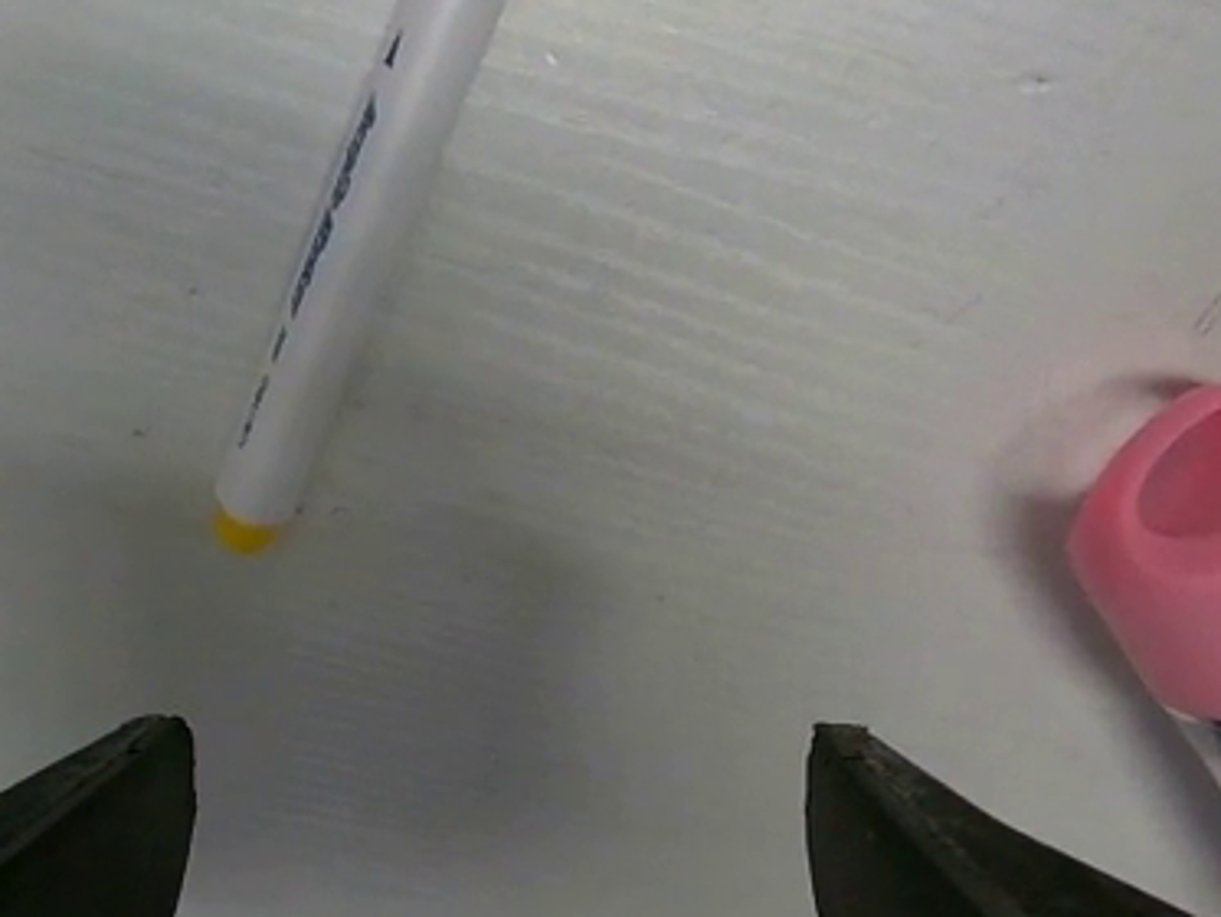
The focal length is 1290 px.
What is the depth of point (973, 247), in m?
0.197
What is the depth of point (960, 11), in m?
0.182
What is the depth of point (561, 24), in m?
0.180
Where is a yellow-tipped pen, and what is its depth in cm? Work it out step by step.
Pixel: (374, 171)
Endpoints: (341, 153), (429, 188)
Apparent span = √((429 − 341)² + (188 − 153)²) = 95 px
Actual span ≈ 1.4 cm
Distance from the camera = focal length × actual span / apparent span = 1290 × 1.4 / 95 = 19.0 cm
